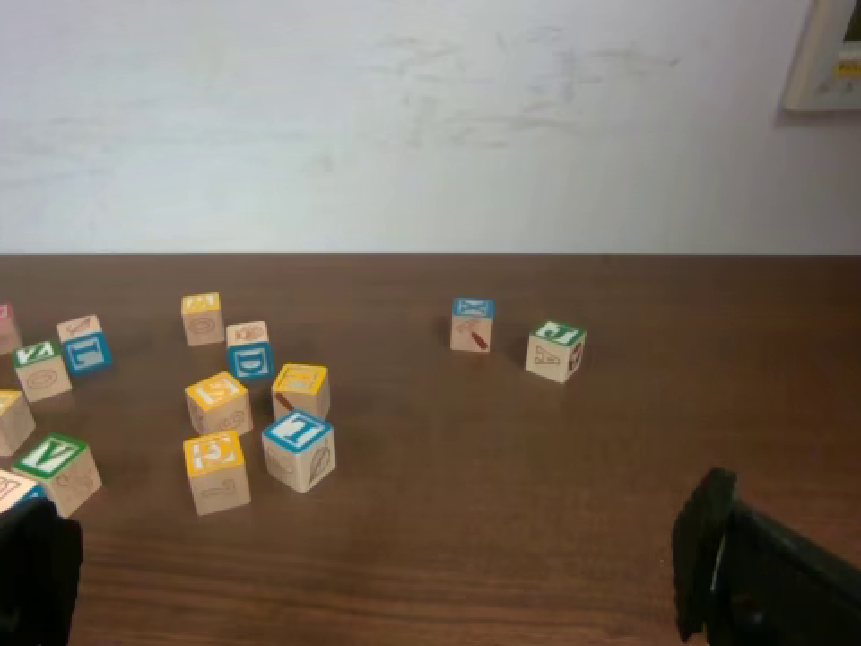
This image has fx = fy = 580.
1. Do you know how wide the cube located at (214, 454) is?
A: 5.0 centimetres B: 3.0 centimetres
B
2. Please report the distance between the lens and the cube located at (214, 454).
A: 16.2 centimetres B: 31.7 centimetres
B
